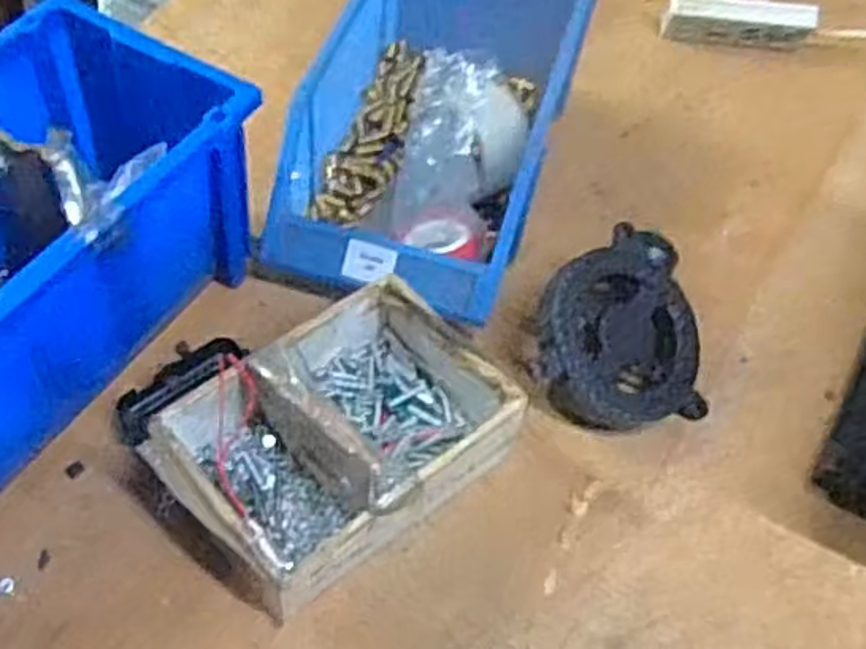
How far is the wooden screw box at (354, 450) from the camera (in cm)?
64.1
